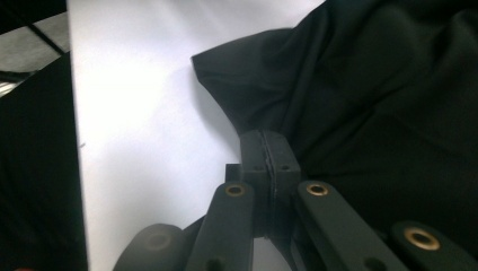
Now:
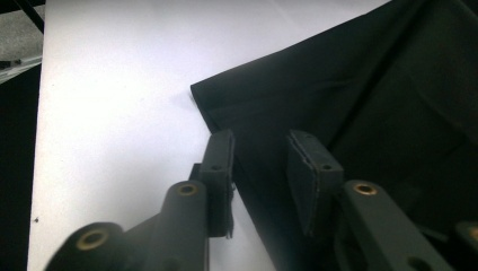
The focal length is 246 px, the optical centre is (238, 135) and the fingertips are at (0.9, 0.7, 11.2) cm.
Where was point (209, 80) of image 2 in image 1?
[208, 53]
